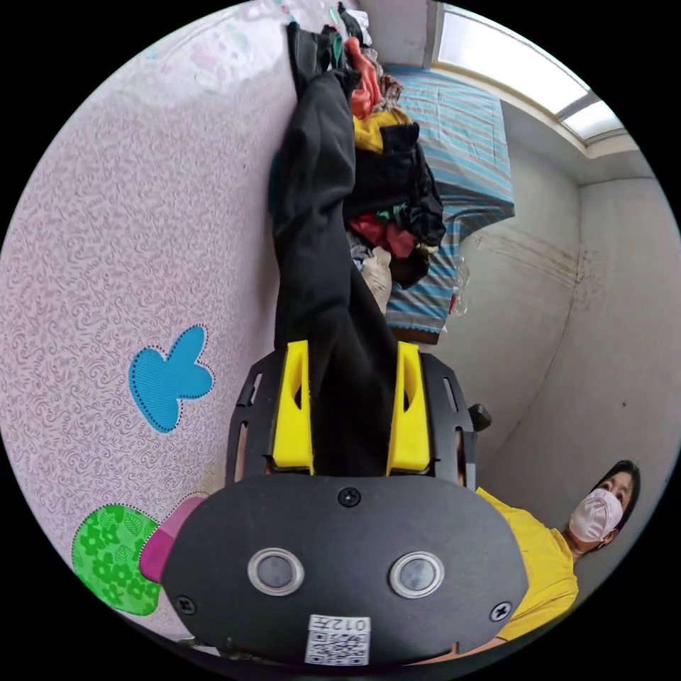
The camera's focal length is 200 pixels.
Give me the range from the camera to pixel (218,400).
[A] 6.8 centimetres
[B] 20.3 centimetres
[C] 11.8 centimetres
B

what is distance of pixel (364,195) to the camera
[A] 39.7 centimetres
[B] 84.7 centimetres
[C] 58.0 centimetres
C

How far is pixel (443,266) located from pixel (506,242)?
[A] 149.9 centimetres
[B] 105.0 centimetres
B

